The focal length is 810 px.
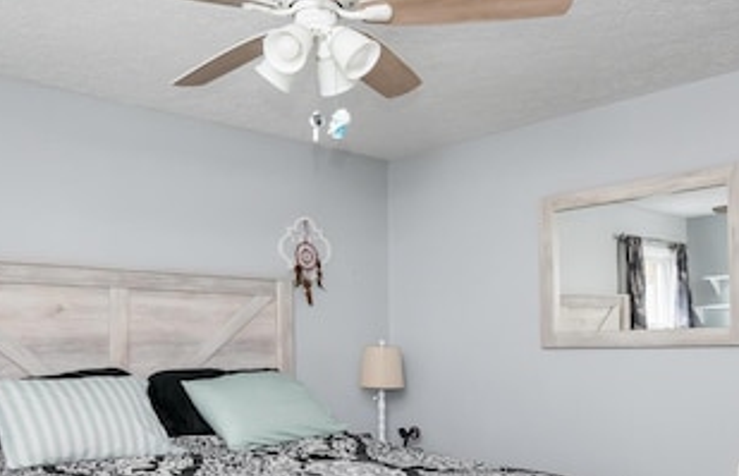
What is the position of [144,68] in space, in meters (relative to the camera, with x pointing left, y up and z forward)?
(0.95, 0.70, 3.41)

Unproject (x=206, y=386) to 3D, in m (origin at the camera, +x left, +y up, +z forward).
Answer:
(0.72, -0.66, 3.46)

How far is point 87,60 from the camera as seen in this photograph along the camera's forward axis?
332 centimetres

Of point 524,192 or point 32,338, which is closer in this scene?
point 32,338

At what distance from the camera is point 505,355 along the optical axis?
443cm

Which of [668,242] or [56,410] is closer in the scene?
[56,410]

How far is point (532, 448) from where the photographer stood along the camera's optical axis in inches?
167

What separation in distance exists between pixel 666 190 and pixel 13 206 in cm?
294

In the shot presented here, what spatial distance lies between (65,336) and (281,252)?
1384 millimetres

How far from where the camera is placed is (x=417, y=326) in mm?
4875

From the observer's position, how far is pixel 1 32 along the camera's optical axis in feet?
9.84

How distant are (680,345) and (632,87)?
1194 mm

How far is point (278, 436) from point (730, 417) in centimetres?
196

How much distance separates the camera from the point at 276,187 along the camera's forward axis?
14.8ft

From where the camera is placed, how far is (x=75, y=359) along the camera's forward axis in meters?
3.47

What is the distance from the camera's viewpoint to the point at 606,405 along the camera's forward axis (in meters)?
3.99

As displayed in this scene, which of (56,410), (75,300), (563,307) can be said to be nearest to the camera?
(56,410)

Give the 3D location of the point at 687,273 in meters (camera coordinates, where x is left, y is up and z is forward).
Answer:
(-1.42, -0.18, 3.80)

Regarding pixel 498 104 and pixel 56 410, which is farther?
pixel 498 104

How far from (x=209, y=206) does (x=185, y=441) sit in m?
1.37

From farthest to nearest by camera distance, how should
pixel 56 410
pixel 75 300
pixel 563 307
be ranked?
pixel 563 307 → pixel 75 300 → pixel 56 410

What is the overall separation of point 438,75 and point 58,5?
1.58 meters

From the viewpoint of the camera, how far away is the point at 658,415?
12.5 feet
